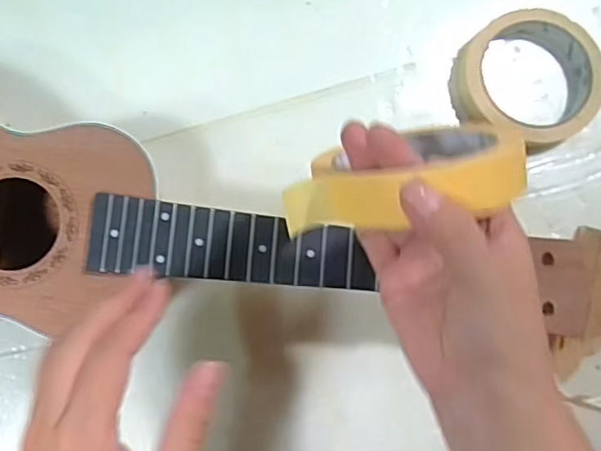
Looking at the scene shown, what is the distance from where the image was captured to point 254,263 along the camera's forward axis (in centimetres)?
35.1

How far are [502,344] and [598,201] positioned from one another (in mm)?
243

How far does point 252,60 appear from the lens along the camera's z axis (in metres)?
0.44

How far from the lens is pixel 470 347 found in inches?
10.64

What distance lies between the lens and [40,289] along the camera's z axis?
324mm

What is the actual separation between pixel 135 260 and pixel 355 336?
0.547 feet

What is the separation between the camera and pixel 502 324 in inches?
10.49

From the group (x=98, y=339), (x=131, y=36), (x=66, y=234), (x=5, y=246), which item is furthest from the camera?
(x=131, y=36)

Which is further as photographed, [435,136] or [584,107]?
[584,107]

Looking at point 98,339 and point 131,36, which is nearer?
point 98,339

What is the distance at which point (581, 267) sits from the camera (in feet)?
1.42

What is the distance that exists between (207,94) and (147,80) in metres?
0.04

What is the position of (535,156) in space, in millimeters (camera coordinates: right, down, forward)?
(169, -51, 465)

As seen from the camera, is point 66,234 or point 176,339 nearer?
point 66,234

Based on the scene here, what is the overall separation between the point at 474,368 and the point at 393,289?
0.175 feet

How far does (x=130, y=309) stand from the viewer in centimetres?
25.9

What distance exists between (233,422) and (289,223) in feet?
0.58

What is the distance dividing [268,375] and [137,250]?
133 mm

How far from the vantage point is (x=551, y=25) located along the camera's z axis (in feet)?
1.53

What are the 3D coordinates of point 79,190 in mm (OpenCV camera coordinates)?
(-132, -21, 336)

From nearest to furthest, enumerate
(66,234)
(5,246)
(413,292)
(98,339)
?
(98,339), (413,292), (66,234), (5,246)

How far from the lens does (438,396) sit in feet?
0.95

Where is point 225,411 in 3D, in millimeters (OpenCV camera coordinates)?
(-52, 125, 399)
